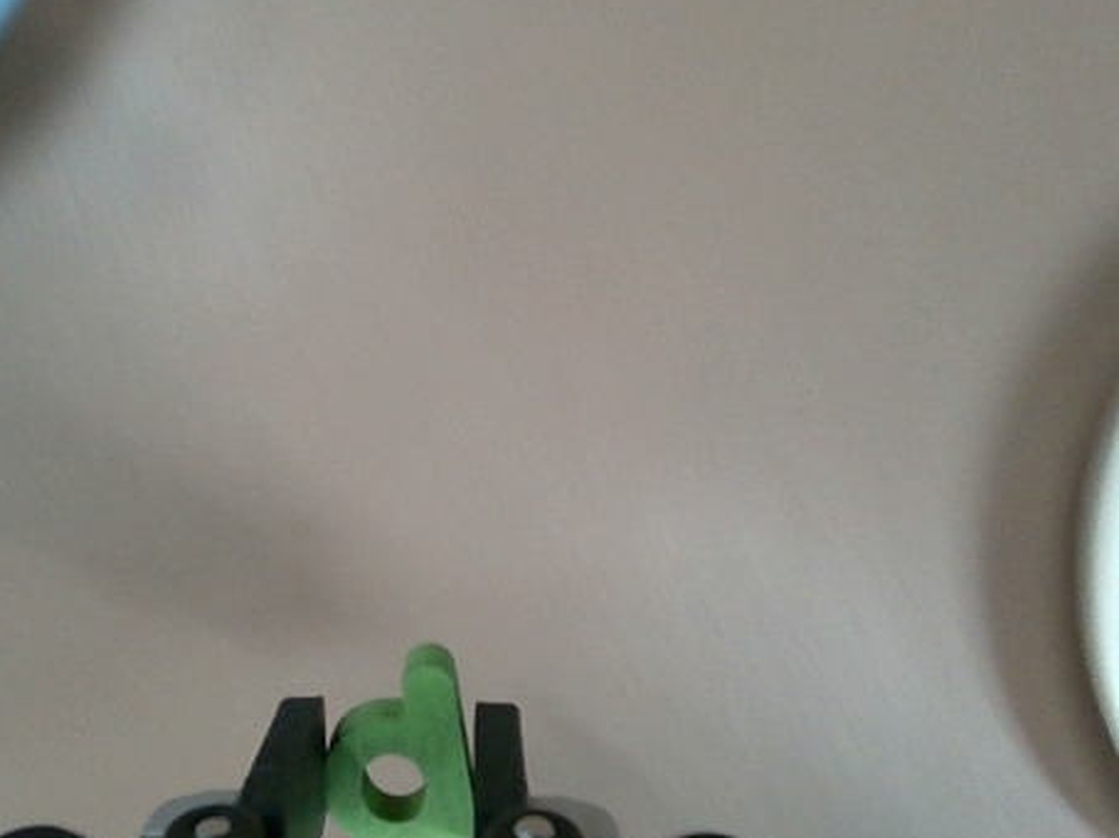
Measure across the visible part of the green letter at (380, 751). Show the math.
Real span ≈ 2.3 cm
Opposite edges: (326, 758), (468, 742)
Span in the image = √((468 - 326)² + (758 - 742)²) = 143 px
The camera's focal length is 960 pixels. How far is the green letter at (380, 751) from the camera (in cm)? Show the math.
Depth = focal length × real span / span in the image = 960 × 2.3 / 143 = 15.4 cm
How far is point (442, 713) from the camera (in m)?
0.151
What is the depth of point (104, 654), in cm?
22.1
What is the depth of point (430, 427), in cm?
22.4
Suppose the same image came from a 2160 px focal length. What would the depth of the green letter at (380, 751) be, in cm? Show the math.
Depth = focal length × real span / span in the image = 2160 × 2.3 / 143 = 34.7 cm
